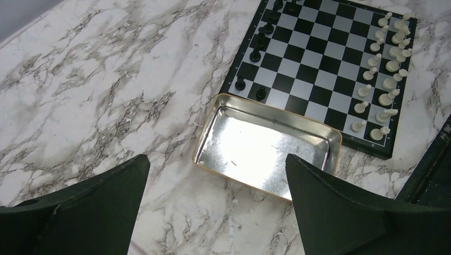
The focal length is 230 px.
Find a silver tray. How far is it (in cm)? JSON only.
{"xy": [252, 132], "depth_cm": 37.3}
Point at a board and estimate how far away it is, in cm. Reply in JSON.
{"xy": [310, 67], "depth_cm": 39.3}
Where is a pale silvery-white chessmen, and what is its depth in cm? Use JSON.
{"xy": [385, 98], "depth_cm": 36.6}
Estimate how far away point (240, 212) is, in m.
0.339
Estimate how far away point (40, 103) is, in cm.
40.4
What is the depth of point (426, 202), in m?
0.336
